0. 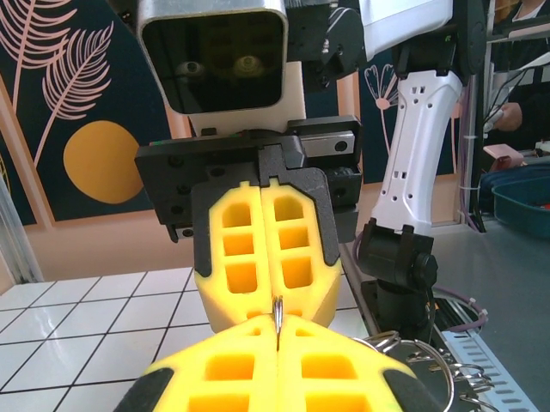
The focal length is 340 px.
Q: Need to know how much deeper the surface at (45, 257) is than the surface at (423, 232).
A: ~400 millimeters
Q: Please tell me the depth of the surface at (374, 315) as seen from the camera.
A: ~485 millimeters
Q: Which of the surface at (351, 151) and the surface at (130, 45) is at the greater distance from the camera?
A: The surface at (130, 45)
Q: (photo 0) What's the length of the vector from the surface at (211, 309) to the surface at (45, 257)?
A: ~867 millimeters
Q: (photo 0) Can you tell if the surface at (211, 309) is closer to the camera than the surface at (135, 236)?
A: Yes
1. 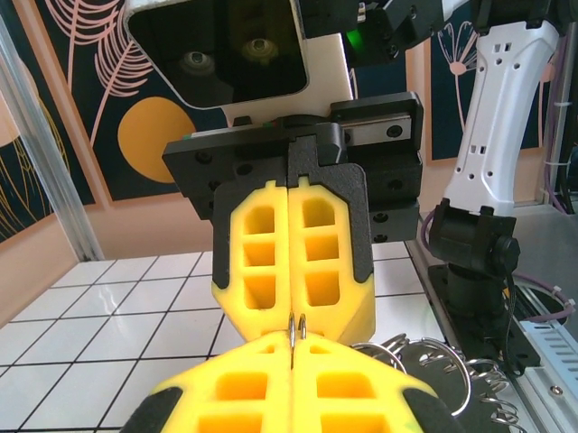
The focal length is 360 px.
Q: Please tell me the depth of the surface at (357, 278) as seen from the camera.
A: ~104 millimeters
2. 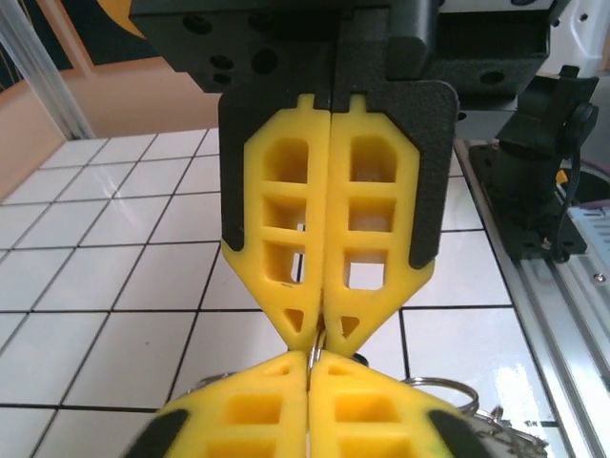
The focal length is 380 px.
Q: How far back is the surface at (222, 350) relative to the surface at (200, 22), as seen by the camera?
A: ~253 millimeters
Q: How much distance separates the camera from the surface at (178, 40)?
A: ~95 millimeters
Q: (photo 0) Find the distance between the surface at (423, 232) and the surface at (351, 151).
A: ~282 millimeters
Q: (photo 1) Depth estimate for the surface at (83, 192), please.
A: ~815 millimeters
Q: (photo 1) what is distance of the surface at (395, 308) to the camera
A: ~493 millimeters
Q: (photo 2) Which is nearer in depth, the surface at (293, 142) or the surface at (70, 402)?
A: The surface at (293, 142)
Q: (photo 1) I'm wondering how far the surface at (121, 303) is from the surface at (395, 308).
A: ~454 millimeters
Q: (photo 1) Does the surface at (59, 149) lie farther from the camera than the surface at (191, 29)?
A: Yes
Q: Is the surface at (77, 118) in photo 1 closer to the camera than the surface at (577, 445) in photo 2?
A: No
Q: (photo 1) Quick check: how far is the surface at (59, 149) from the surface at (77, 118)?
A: ~88 millimeters
